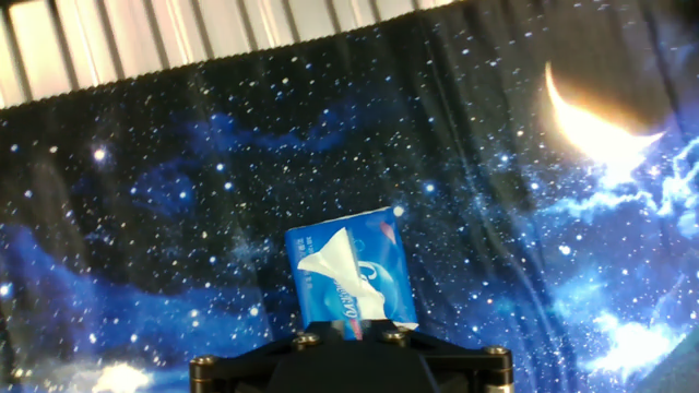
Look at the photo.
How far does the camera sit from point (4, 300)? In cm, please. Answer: It's 41.2 cm away.
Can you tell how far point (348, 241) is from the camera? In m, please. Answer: Estimated at 0.387 m.
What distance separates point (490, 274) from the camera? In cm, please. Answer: It's about 45.5 cm away.
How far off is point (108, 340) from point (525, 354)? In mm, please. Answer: Somewhere around 367 mm.
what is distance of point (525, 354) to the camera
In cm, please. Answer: 45.3 cm from the camera.
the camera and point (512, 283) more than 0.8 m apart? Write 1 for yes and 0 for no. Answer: 0
